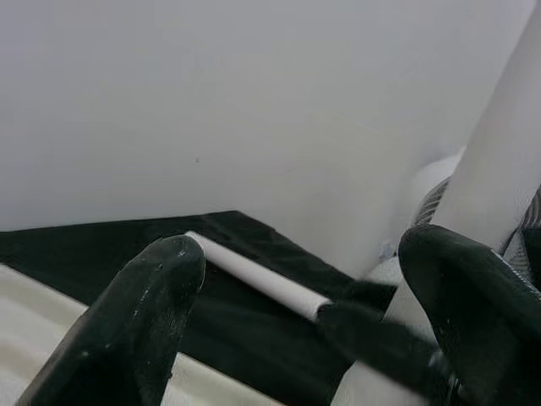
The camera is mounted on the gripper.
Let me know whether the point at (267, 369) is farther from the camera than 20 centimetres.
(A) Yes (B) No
A
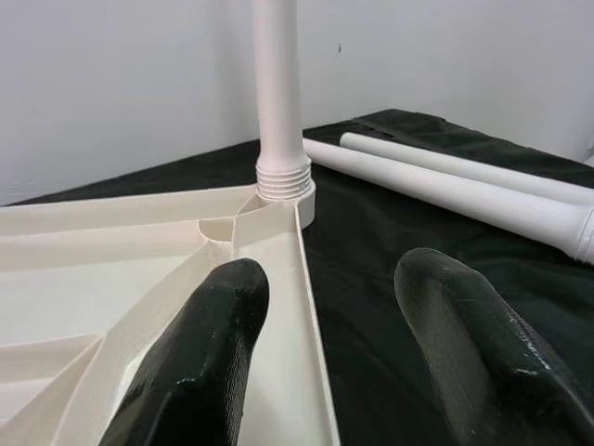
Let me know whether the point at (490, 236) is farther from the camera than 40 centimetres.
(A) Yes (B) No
B
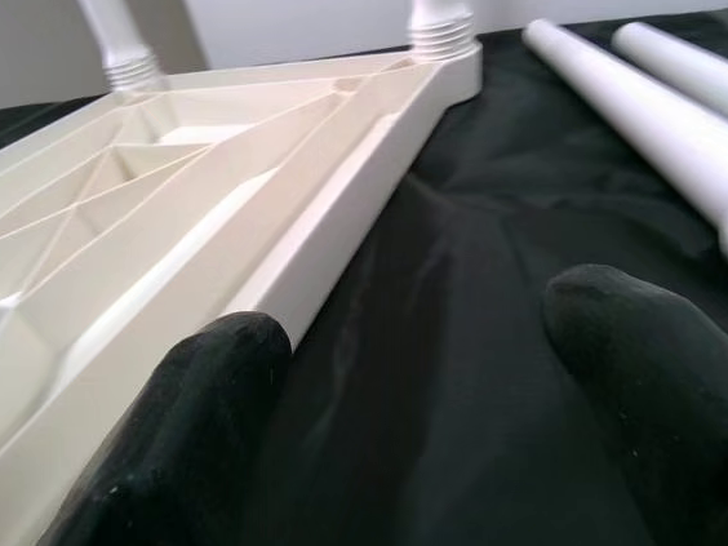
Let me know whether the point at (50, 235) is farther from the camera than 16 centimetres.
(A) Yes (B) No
A
